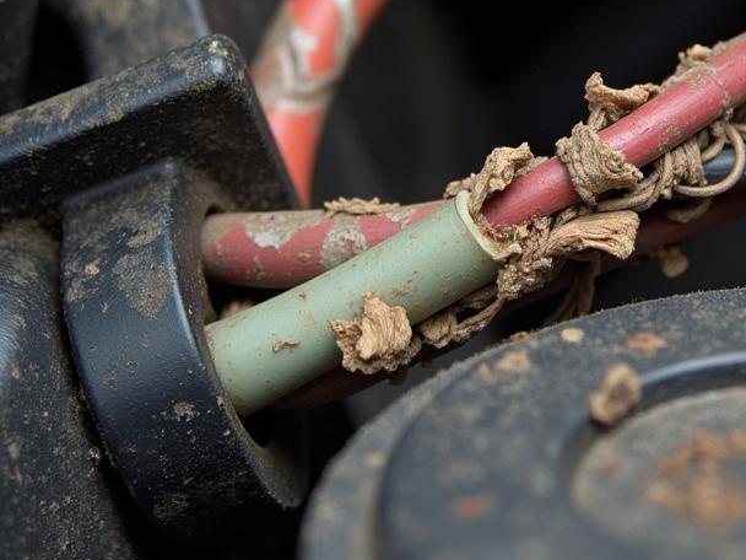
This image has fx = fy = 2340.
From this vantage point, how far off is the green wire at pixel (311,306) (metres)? Looks like 0.178 m.
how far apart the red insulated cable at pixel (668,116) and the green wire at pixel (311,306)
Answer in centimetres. Around 3.1 cm, point to point.
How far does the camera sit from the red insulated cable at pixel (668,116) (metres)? About 0.179 m.
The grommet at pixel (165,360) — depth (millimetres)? It's about 176 mm away.
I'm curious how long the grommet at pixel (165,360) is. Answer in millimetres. That's around 27 mm.
